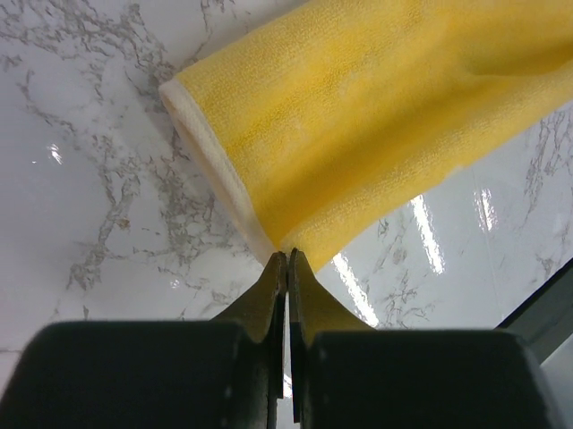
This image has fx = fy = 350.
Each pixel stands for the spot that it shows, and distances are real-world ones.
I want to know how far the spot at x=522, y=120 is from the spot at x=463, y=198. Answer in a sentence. The real-world distance between the spot at x=522, y=120 and the spot at x=463, y=198 is approximately 8.6 centimeters.
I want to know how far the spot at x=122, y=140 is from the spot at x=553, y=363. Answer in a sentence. The real-world distance between the spot at x=122, y=140 and the spot at x=553, y=363 is approximately 54.2 centimeters.
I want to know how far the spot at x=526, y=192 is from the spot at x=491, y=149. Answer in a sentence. The real-world distance between the spot at x=526, y=192 and the spot at x=491, y=149 is approximately 14.6 centimeters.
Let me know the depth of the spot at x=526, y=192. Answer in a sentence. The camera's distance to the spot at x=526, y=192 comes out to 29.0 centimeters.
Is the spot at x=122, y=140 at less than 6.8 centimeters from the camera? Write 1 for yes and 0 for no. 0
